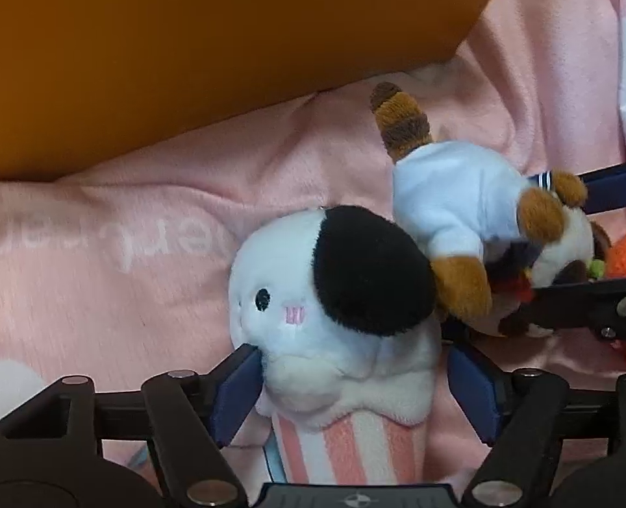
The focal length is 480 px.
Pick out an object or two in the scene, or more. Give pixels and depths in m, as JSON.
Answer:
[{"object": "orange box", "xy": [198, 30], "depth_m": 0.163}, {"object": "blanket", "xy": [29, 243], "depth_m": 0.163}]

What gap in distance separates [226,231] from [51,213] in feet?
0.239

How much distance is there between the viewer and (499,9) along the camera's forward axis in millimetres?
251

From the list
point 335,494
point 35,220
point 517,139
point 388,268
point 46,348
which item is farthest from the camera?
point 517,139

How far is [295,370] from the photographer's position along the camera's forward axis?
126mm

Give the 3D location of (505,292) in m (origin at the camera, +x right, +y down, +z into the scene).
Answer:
(0.064, 0.013, 0.154)

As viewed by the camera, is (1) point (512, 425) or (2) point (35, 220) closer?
(1) point (512, 425)

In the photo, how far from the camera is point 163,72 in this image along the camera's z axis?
0.173 metres

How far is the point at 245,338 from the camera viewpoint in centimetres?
13.9

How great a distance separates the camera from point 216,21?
0.535 ft

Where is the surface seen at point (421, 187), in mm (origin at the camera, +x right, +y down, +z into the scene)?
(32, -20, 141)

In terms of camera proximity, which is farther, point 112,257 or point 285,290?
point 112,257

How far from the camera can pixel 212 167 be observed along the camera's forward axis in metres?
0.205

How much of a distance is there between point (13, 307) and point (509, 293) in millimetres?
172

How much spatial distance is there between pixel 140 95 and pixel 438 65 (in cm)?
18.0

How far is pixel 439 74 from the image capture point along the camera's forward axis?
0.269 m

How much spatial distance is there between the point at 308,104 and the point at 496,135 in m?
0.104

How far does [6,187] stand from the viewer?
16.8 cm
